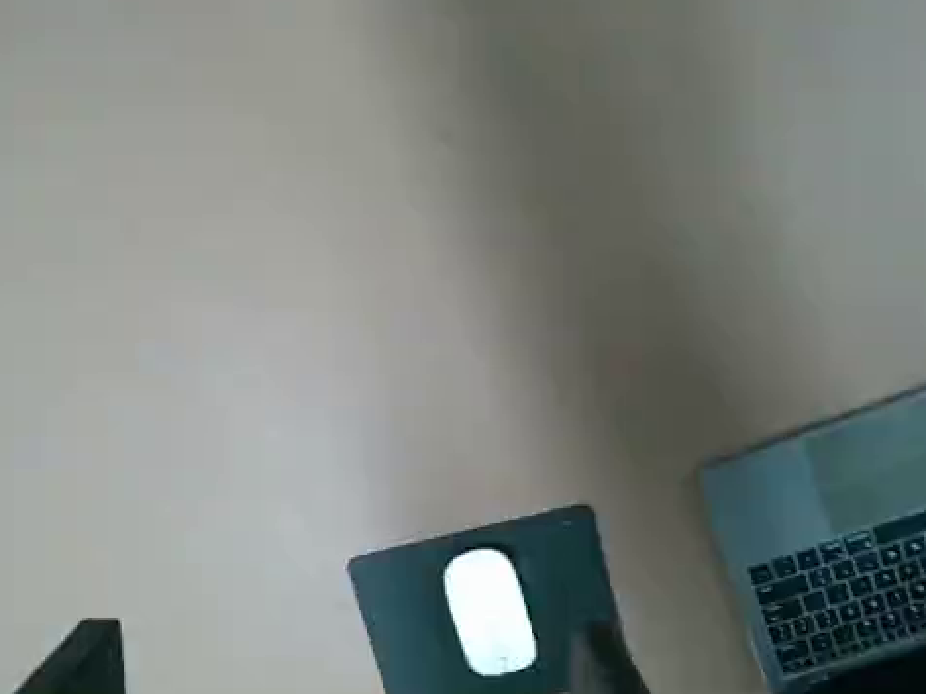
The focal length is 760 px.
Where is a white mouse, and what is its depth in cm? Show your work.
Pixel: (489, 612)
Edges: (454, 622), (524, 601)
Span in the image = √((524 - 454)² + (622 - 601)²) = 73 px
Physical span ≈ 6.0 cm
Distance = focal length × physical span / span in the image = 760 × 6.0 / 73 = 62.5 cm
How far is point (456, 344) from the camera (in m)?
0.598
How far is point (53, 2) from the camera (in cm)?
56.9
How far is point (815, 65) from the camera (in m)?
0.544
